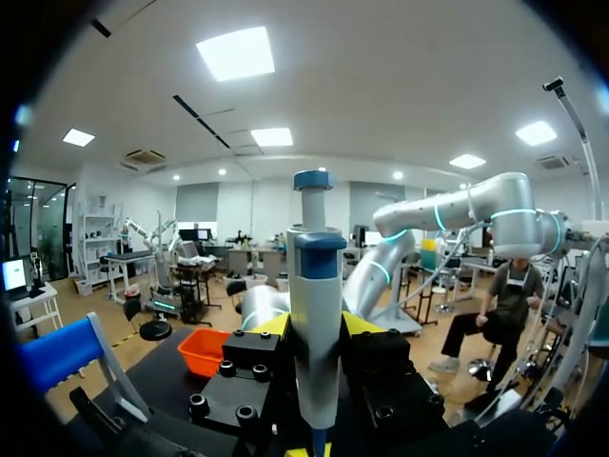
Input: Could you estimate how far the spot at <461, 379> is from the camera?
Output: Roughly 102.6 centimeters.
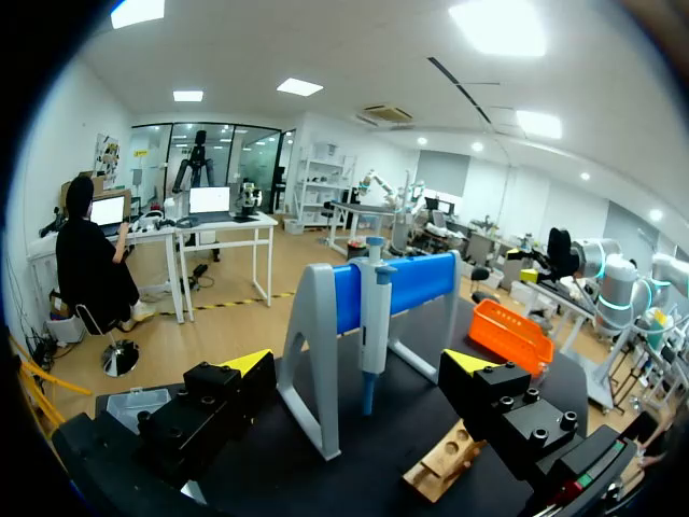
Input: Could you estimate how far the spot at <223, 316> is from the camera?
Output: Roughly 163.8 centimeters.
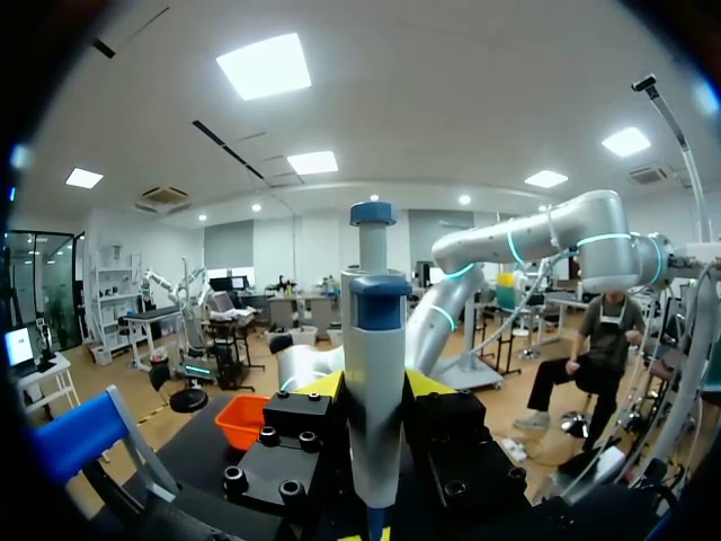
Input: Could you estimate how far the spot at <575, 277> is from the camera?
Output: Roughly 433.7 centimeters.
